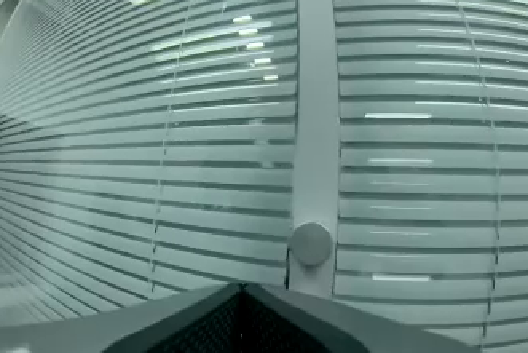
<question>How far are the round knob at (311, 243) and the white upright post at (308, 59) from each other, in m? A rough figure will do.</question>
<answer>About 0.15 metres, straight-line.</answer>
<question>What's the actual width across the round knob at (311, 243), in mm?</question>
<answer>Somewhere near 31 millimetres.</answer>
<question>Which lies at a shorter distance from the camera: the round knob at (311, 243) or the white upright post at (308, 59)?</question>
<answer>The round knob is closer.</answer>
